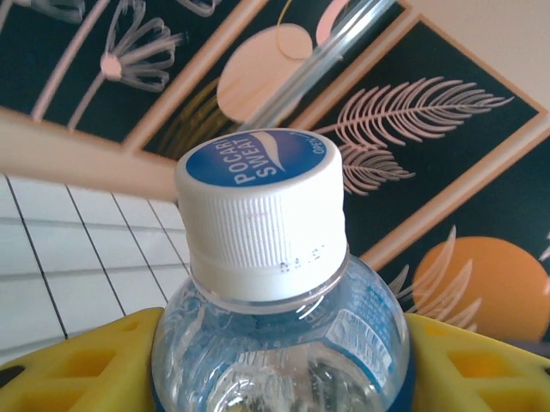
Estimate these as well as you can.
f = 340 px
If you measured straight from the surface at <457, 345> to the bottle @ <275, 344> with a ruler, what would you get? Tell me briefly. -> 39 millimetres or so.
Order the surface at <97, 22> and the bottle @ <275, 344> by distance to the camera: which is closest? Answer in a sentence. -> The bottle @ <275, 344> is the nearer one.
How far back from the lens is the surface at <335, 303>? Tell me briefly. -> Around 76 millimetres.
Which has the larger depth value, the surface at <426, 143> or the surface at <313, 205>? Answer in a sentence. -> The surface at <426, 143> sits farther back.
How far is the surface at <282, 166> from where the picture was taken? Answer in a sentence. -> The depth is 72 millimetres.
What's the distance from my viewpoint to the surface at <259, 317>? Answer in a sentence. -> I'd say 72 millimetres.
